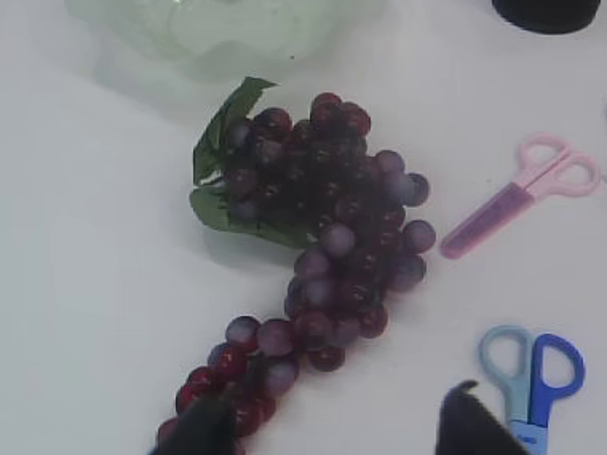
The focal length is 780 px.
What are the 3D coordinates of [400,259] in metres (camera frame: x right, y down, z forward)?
(0.049, 0.016, 0.397)

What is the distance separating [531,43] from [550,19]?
2.2cm

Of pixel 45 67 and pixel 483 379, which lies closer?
pixel 483 379

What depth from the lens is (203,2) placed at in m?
0.581

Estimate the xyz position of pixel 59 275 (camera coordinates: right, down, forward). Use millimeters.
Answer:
(-131, 26, 427)

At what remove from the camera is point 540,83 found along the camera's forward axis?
0.537 meters

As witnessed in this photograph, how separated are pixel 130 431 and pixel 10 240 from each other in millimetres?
140

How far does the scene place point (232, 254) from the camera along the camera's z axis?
43.8cm

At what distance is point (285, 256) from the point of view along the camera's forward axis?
438 millimetres

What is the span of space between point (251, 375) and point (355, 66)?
0.264 meters

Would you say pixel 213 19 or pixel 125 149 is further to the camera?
pixel 213 19

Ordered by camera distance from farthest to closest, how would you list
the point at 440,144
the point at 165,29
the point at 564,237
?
1. the point at 165,29
2. the point at 440,144
3. the point at 564,237

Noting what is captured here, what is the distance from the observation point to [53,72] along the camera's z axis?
53.3 cm

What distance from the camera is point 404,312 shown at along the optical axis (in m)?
0.416

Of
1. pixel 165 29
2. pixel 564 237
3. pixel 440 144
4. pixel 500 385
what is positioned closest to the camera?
pixel 500 385

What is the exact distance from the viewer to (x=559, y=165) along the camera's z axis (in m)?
0.486

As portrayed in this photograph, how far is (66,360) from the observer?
39.5cm

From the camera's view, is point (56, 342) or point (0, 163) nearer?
point (56, 342)

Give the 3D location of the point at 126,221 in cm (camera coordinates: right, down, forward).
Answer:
(-10.1, -0.4, 45.2)

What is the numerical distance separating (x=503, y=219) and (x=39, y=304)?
262 millimetres

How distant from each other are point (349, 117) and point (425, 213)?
0.251ft

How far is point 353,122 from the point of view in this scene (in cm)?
42.8

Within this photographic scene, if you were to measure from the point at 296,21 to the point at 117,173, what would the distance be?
183 millimetres
